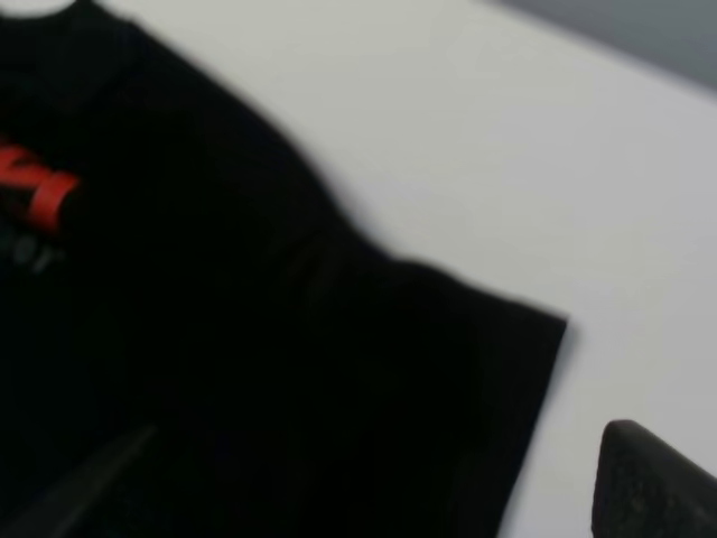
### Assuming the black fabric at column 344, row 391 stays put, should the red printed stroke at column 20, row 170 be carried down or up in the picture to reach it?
Down.

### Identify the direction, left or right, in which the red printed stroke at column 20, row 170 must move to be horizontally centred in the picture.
Right.

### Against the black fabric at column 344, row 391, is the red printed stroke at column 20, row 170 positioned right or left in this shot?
Left.

